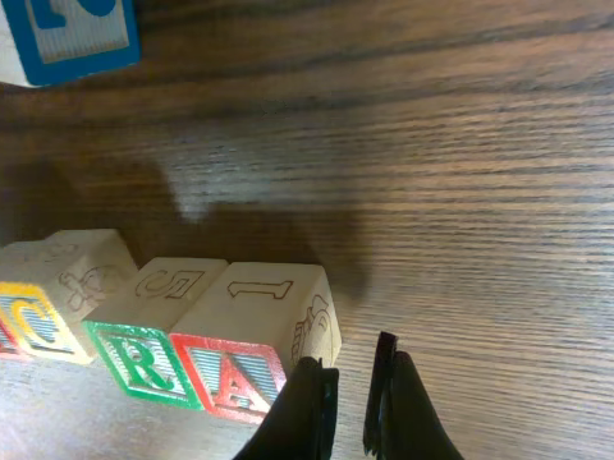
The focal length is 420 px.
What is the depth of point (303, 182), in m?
0.101
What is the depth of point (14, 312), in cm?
12.2
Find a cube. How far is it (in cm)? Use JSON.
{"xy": [131, 325], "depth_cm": 10.5}
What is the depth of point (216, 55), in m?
0.091
